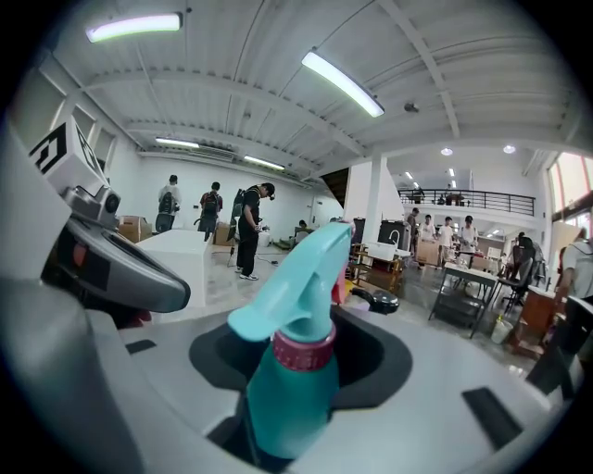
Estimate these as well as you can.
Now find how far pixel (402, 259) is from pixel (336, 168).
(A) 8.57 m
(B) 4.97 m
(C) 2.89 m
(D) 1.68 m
(C)
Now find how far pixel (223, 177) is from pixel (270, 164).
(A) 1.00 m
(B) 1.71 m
(B)
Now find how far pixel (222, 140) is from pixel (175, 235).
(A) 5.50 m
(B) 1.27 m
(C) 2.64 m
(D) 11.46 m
(C)
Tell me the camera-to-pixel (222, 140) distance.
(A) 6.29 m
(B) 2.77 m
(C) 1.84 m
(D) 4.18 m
(B)
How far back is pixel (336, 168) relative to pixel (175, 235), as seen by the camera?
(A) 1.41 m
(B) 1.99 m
(B)
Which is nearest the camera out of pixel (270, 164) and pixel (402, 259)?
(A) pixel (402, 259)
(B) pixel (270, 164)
(A)
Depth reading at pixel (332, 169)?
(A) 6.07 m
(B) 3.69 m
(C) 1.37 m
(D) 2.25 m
(B)
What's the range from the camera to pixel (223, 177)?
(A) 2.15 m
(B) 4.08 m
(B)
